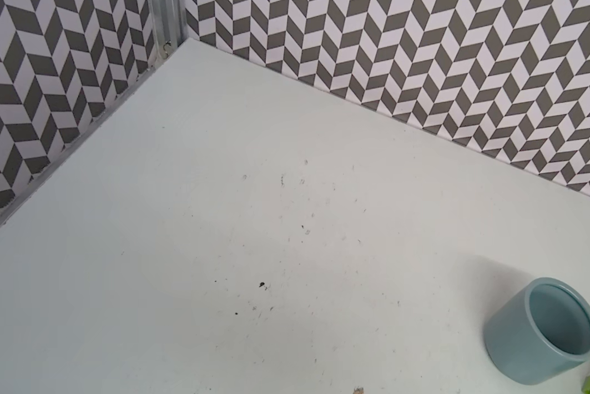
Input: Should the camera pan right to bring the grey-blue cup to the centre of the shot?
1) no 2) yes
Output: 2
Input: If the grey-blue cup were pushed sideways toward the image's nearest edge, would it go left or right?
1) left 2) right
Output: 2
